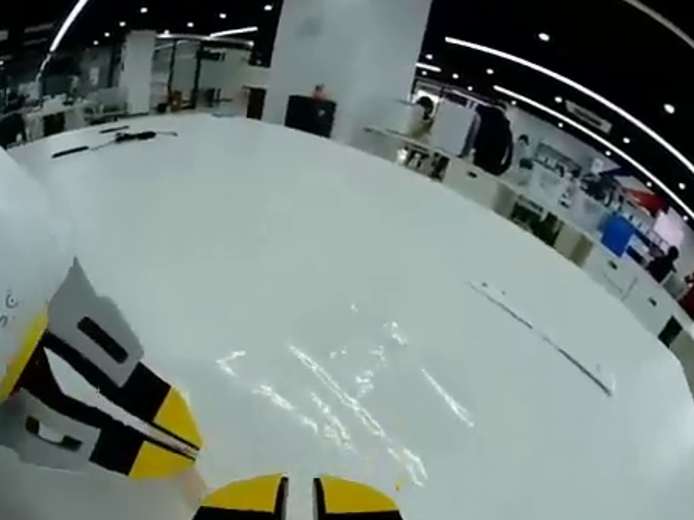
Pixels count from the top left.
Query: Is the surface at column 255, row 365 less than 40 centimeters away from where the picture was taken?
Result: Yes
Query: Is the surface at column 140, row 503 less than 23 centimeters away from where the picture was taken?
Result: Yes
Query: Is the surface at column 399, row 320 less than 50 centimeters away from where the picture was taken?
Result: Yes
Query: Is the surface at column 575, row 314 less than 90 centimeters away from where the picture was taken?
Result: Yes
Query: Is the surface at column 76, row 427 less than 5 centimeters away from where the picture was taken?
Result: No
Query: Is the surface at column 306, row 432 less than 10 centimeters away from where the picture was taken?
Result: No
